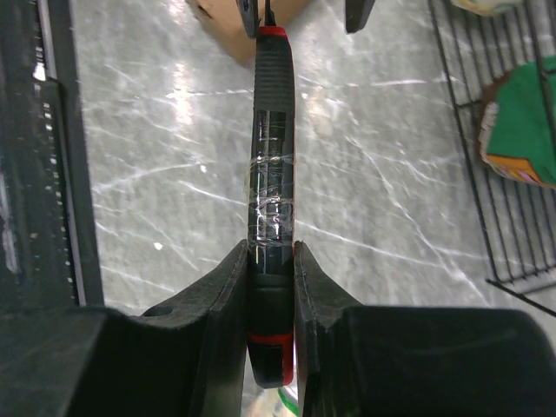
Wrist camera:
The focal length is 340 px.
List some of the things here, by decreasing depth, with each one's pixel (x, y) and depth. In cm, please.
- black wire rack: [518, 220]; 40.1 cm
- green packaged item: [516, 141]; 31.1 cm

